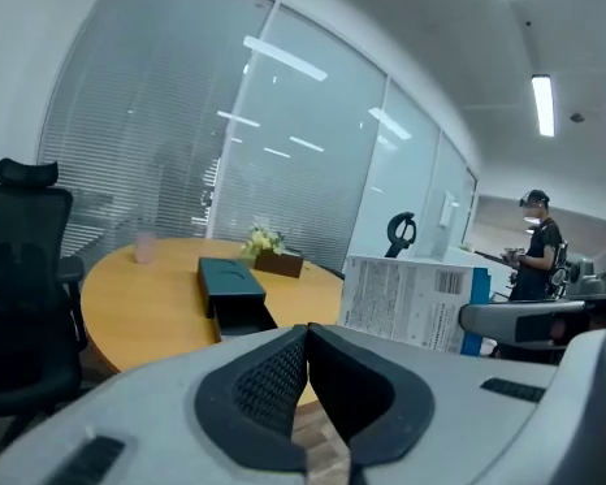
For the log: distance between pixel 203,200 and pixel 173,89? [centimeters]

64.3 cm

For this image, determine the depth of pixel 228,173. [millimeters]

1020 mm

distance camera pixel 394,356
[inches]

2.8 in

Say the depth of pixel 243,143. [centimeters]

100.8 cm

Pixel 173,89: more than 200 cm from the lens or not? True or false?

false

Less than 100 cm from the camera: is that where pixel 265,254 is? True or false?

true

